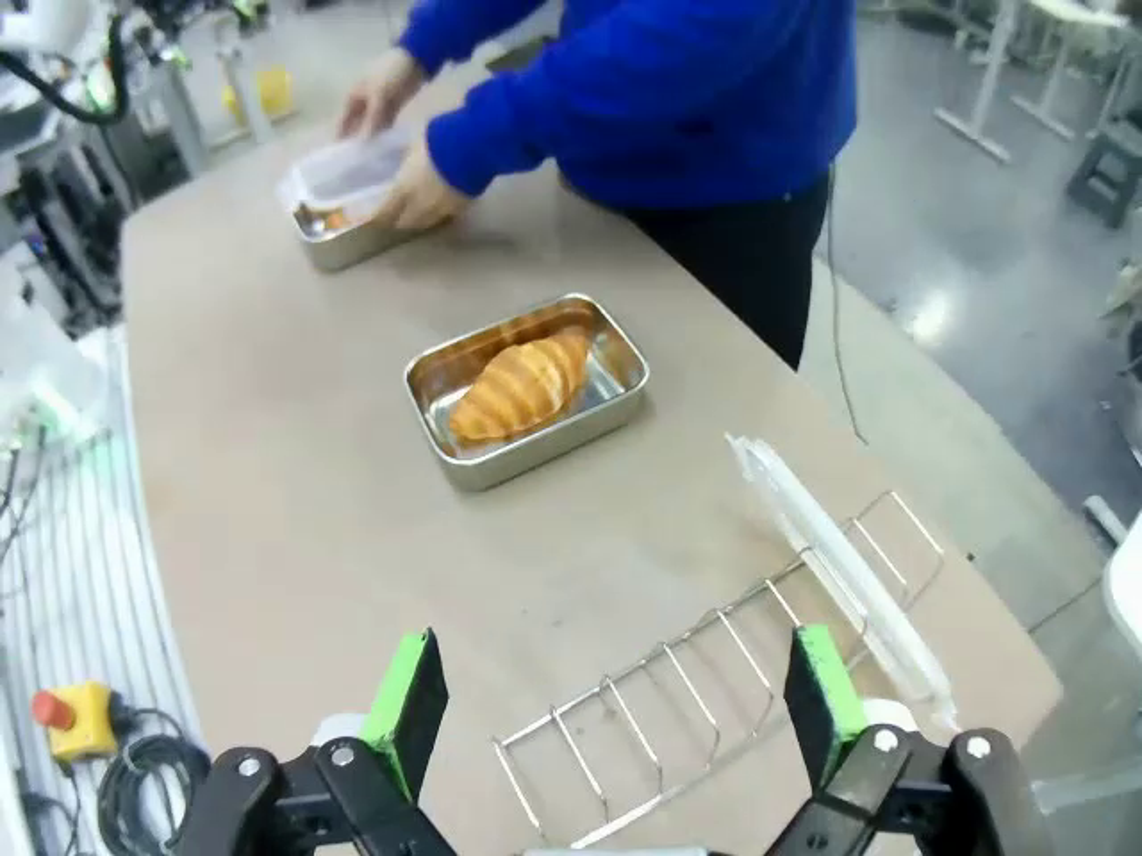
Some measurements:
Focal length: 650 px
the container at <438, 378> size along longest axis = 19.1 centimetres
